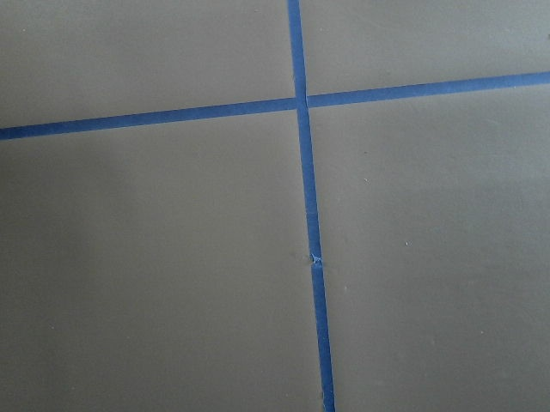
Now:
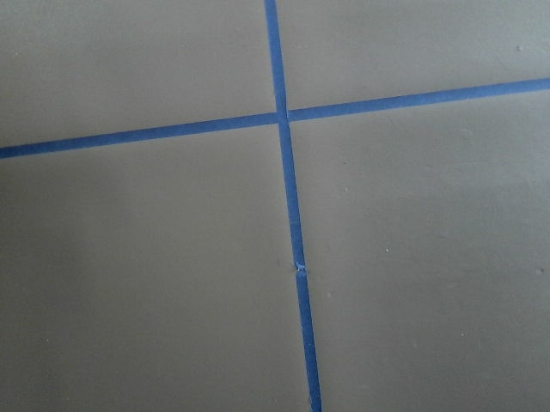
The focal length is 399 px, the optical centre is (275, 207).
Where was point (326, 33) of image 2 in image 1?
[349, 16]
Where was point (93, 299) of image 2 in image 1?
[100, 287]
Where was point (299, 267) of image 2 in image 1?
[315, 259]
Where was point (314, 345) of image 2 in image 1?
[329, 340]
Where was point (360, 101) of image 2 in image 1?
[383, 88]
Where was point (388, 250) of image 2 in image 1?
[407, 243]
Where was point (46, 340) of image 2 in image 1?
[51, 329]
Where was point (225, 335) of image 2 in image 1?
[237, 327]
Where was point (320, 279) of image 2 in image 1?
[337, 272]
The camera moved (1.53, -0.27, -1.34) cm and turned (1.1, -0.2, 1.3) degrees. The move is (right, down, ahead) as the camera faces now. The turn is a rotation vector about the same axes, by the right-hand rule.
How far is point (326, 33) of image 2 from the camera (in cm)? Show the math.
Same point in image 1: (349, 16)
Lens distortion: small
Corrected for the turn = (349, 16) rotated by (-1.1, 0.2, -1.3) degrees = (346, 24)
Parallax in x = 346 - 326 = 20 px
Pixels from centre = 346 - 275 = 71 px
Depth = (focal length * move right - pixels from centre * move ahead) / parallax = (399 * 1.53 - 71 * (-1.34)) / 20 = (610.47 - (-95.14)) / 20 = 705.61 / 20 = 35.3 cm
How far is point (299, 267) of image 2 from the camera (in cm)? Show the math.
Same point in image 1: (315, 259)
Lens distortion: small
Corrected for the turn = (315, 259) rotated by (-1.1, 0.2, -1.3) degrees = (318, 266)
Parallax in x = 318 - 299 = 19 px
Pixels from centre = 318 - 275 = 43 px
Depth = (focal length * move right - pixels from centre * move ahead) / parallax = (399 * 1.53 - 43 * (-1.34)) / 19 = (610.47 - (-57.62)) / 19 = 668.09 / 19 = 35.2 cm
